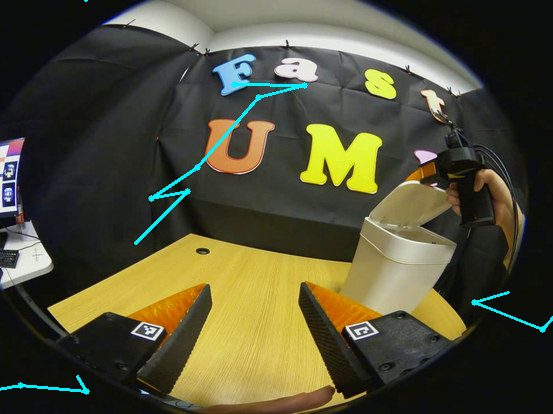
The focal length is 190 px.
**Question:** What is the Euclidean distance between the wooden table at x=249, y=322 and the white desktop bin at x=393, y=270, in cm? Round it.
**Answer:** 31 centimetres.

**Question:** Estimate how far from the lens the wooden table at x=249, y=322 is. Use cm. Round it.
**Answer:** 32 centimetres.

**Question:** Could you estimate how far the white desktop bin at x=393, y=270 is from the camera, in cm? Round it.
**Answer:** 26 centimetres.

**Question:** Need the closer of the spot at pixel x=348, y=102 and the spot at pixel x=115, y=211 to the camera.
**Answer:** The spot at pixel x=115, y=211.

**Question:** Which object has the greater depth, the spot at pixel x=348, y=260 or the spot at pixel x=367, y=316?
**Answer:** The spot at pixel x=348, y=260.

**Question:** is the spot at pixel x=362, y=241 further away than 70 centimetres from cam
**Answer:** No.

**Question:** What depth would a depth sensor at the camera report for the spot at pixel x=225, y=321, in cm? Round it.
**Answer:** 31 centimetres.

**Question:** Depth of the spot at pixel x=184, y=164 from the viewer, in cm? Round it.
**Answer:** 71 centimetres.

